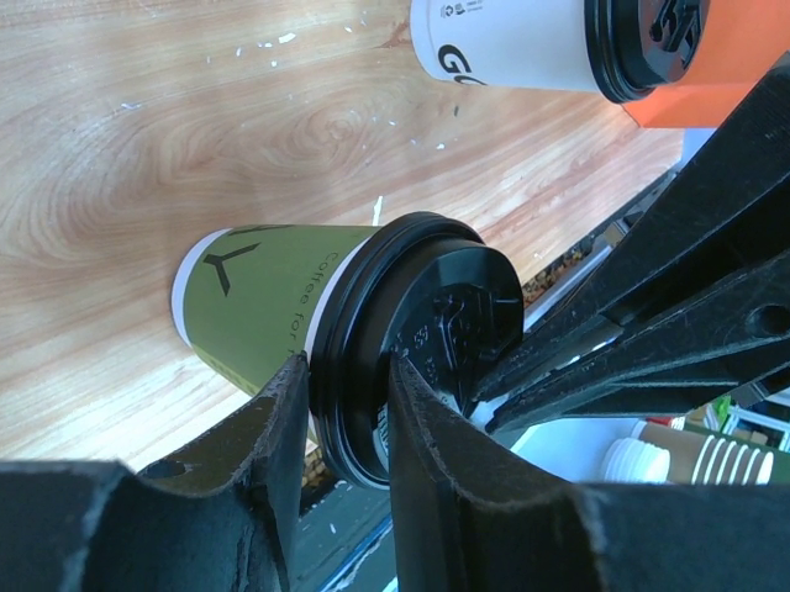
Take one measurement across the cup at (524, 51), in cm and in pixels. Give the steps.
Real span ≈ 13.3 cm
Edge pixels: (415, 51), (695, 51)
Apparent span = 695 - 415 = 280 px
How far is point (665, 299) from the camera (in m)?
0.157
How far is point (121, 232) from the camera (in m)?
0.204
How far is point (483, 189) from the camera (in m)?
0.369
